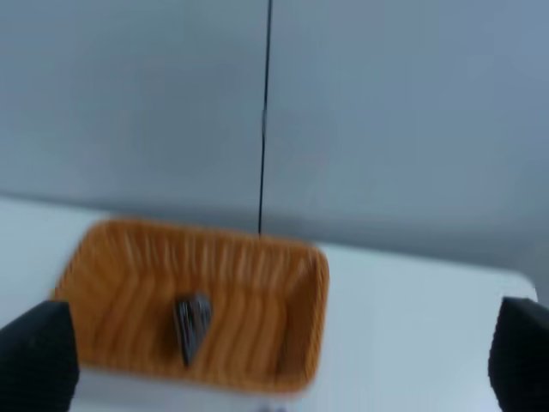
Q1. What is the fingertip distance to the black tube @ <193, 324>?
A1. 0.436 meters.

